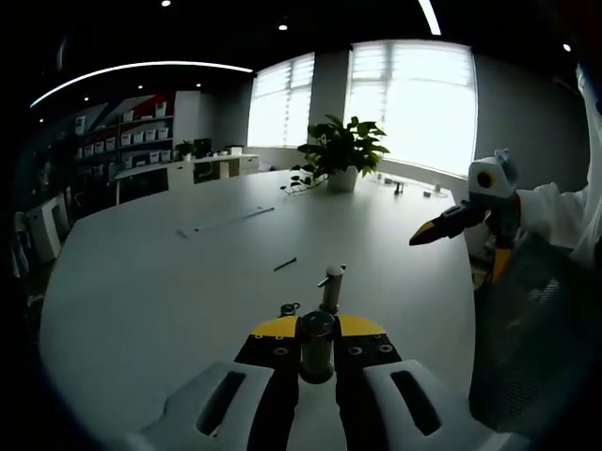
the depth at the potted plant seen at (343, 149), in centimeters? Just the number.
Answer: 81.2
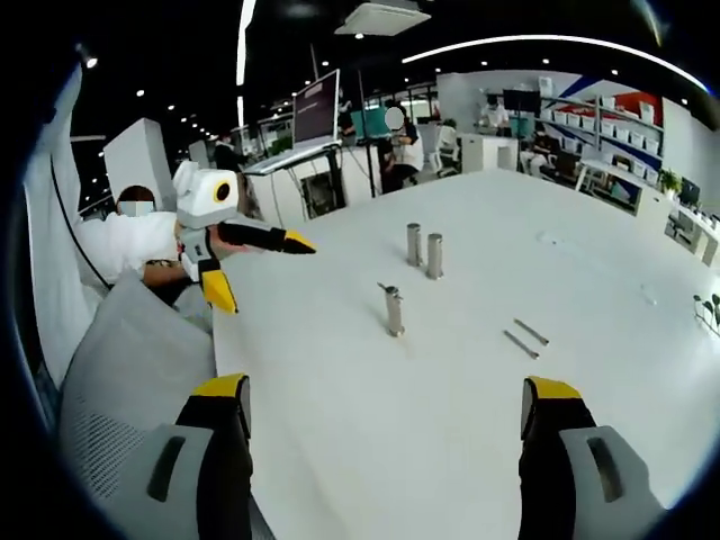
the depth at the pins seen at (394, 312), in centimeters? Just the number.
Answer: 24.3
